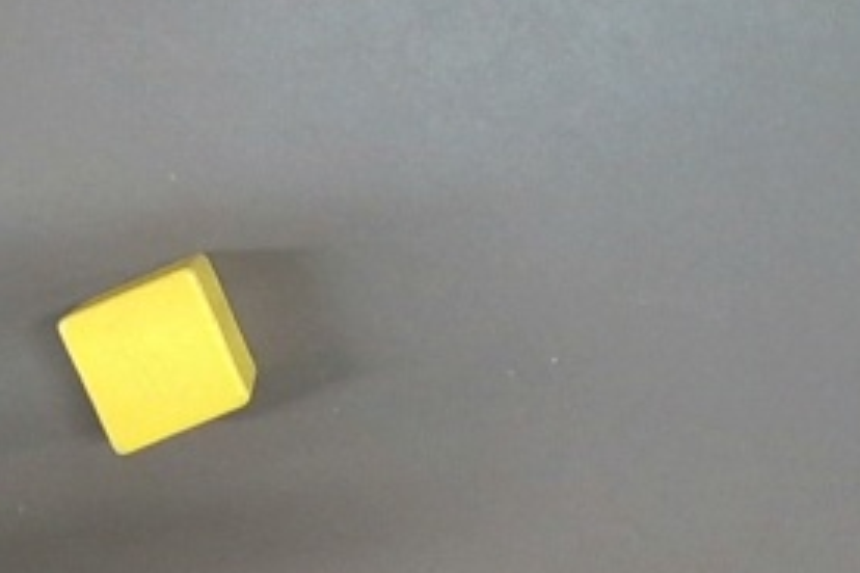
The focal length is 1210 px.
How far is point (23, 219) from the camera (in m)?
0.433
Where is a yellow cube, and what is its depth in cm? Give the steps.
Pixel: (160, 356)
Opposite edges: (88, 388), (236, 322)
Apparent size = √((236 − 88)² + (388 − 322)²) = 162 px
Actual size ≈ 5.5 cm
Depth = focal length × actual size ÷ apparent size = 1210 × 5.5 ÷ 162 = 41.1 cm
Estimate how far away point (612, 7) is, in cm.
41.0
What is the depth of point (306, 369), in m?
0.445
